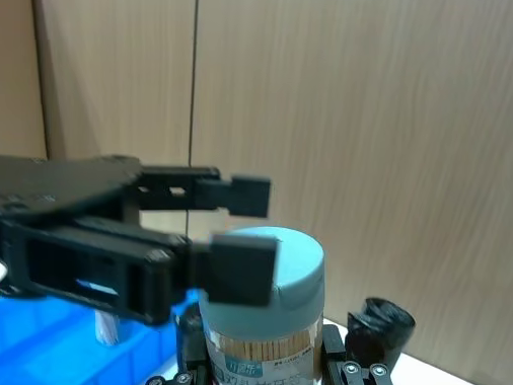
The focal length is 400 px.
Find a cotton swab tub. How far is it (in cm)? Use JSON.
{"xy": [267, 320], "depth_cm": 11.9}
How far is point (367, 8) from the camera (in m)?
0.460
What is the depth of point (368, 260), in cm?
54.7
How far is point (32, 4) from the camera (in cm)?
77.1
